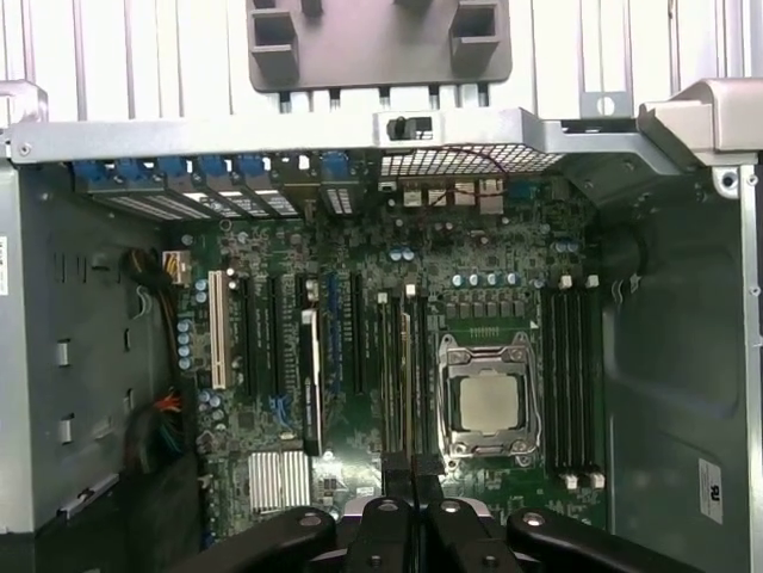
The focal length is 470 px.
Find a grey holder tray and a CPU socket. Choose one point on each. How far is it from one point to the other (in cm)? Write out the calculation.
Grey holder tray: at (308, 44), depth ~ 36.8 cm
CPU socket: at (489, 417), depth ~ 35.1 cm
Difference across the image ~ 31.8 cm
Depth difference = 36.8 - 35.1 = 1.7 cm
Straight-line distance = sqrt(difference across the image**2 + depth difference**2) = sqrt(31.8**2 + 1.7**2) = 31.8 cm
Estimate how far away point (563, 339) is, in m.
0.358
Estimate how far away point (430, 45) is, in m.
0.370
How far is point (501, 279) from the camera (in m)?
0.358
